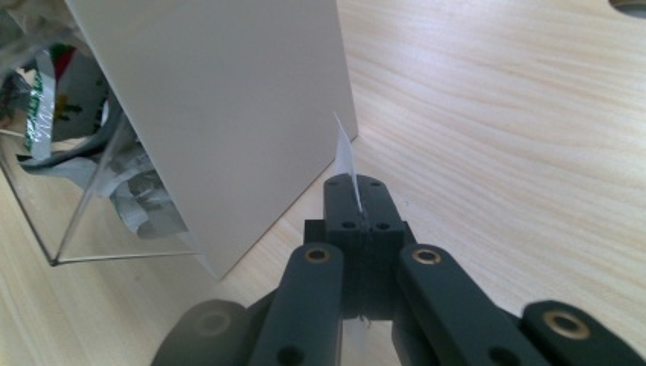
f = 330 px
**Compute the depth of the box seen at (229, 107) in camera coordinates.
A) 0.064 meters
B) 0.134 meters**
B) 0.134 meters

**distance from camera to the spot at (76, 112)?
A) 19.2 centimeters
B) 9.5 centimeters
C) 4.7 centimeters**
A) 19.2 centimeters

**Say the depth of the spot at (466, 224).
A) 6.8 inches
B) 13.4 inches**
A) 6.8 inches

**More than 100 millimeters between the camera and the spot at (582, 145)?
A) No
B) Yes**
B) Yes

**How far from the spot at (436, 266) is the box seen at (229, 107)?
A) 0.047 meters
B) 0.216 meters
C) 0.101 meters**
C) 0.101 meters

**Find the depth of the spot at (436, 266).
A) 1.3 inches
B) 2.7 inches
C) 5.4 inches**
B) 2.7 inches

